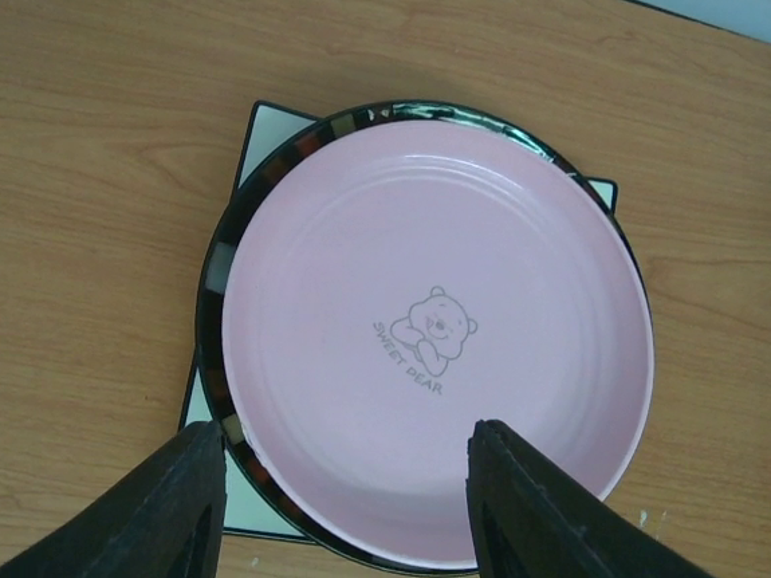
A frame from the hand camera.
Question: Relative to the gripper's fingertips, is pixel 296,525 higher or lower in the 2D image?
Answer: lower

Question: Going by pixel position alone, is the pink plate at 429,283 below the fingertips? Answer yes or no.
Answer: no

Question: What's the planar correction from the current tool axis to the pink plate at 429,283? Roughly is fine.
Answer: right 4 cm; down 5 cm

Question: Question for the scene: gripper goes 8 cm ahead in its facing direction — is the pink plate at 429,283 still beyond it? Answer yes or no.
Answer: yes

